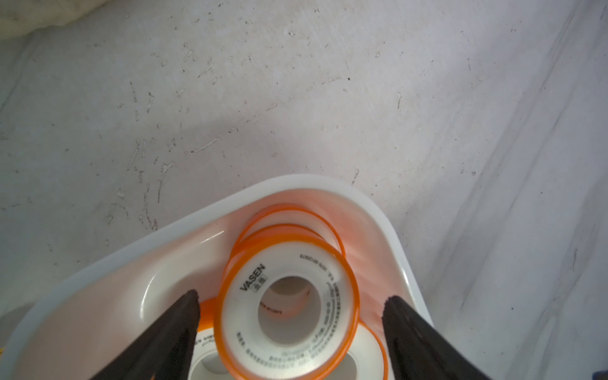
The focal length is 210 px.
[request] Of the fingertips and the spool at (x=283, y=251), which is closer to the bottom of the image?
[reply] the fingertips
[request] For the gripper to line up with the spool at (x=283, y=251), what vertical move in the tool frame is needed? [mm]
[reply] up by 17
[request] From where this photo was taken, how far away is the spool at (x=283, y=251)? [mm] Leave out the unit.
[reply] 101
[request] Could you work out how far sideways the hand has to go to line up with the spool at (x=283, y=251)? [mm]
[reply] left by 7
